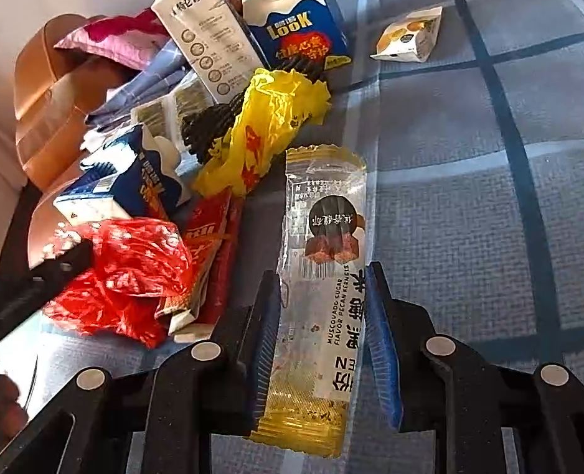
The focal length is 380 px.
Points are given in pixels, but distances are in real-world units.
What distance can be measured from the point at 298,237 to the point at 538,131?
153 mm

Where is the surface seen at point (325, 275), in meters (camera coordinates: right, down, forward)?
(0.010, 0.012, 0.119)

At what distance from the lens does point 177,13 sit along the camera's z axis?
9.71 inches

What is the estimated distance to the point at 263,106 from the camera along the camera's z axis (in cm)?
22.8

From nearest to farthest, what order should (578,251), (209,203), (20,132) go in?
(578,251)
(209,203)
(20,132)

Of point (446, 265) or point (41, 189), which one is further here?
point (41, 189)

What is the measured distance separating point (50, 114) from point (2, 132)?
1518 millimetres

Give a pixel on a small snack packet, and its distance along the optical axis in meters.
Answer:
[409, 38], 0.250 meters

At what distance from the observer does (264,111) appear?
228mm

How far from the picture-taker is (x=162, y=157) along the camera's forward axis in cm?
25.9

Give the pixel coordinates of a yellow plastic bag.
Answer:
(266, 128)

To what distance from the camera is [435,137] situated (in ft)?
0.688

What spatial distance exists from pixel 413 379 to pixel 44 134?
136.8 cm

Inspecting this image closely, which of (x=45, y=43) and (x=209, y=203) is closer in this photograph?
(x=209, y=203)

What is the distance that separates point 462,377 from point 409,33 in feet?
0.870

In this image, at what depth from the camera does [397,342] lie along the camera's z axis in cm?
8.3

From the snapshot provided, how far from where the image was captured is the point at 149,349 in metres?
0.212

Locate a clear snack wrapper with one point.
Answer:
[322, 264]

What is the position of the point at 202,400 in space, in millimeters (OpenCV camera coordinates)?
(-18, 33, 71)

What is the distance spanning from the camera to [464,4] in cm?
27.4
